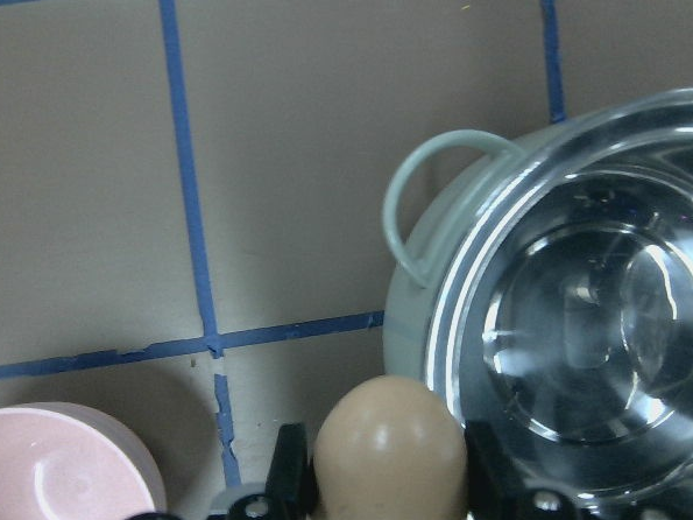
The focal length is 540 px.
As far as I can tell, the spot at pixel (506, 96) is 0.353 m from the camera.
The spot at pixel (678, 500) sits 0.282 m from the camera.
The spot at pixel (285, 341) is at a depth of 0.357 m.
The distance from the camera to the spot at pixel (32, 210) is 0.349 m.
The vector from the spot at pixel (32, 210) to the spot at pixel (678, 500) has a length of 0.417 m.
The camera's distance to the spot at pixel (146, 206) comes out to 0.351 m.
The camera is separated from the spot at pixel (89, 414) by 0.323 m.
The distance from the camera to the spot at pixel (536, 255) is 0.315 m.
